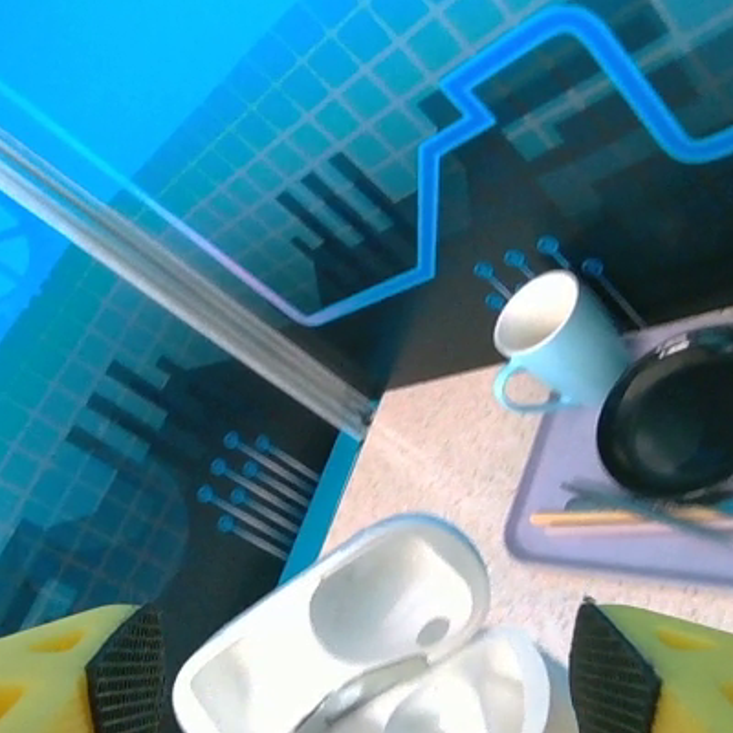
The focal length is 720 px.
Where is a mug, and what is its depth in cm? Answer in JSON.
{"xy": [557, 334], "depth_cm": 56.4}
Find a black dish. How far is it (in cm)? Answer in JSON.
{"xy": [700, 407], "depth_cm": 53.6}
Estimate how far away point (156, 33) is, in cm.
57.4
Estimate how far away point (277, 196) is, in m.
0.69
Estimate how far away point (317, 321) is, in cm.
85.1
